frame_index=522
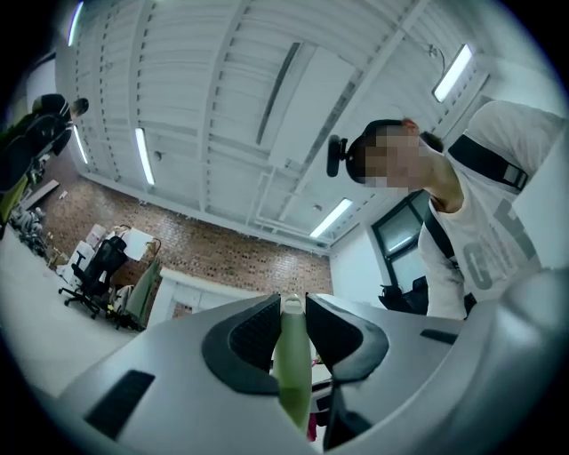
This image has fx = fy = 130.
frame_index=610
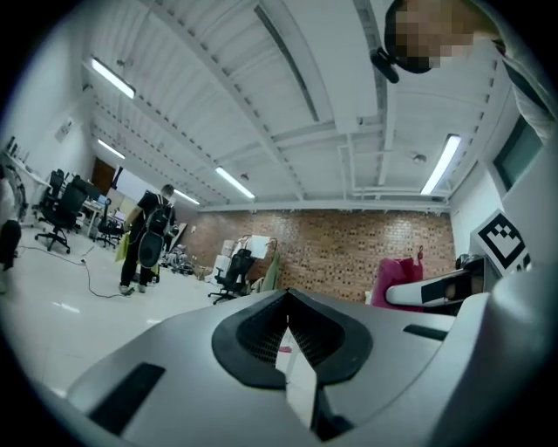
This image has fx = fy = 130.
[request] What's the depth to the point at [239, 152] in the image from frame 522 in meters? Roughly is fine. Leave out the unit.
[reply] 2.0
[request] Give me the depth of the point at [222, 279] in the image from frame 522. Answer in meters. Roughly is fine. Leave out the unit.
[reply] 2.2
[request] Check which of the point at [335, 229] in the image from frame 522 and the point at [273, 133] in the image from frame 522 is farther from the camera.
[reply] point at [335, 229] in the image from frame 522
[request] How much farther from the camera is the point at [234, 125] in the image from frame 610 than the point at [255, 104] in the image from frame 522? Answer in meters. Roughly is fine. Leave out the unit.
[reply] 0.4
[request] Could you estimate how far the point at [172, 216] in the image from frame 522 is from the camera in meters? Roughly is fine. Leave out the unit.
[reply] 2.4
